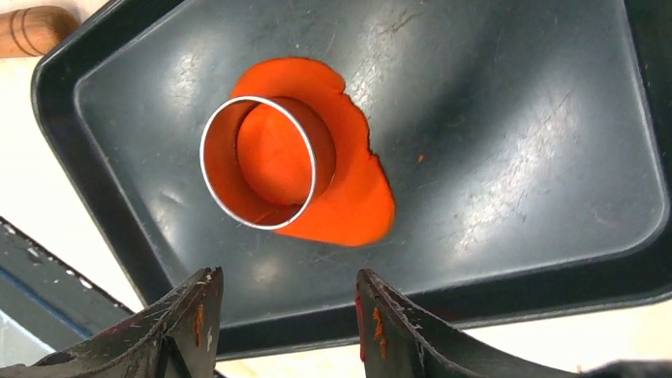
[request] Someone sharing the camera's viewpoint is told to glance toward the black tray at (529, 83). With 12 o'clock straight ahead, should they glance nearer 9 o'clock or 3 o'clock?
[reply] 3 o'clock
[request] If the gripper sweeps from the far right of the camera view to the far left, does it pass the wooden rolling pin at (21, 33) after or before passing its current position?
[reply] after
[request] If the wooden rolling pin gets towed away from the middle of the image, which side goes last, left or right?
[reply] right
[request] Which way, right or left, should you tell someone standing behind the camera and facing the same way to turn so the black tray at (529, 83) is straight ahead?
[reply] right
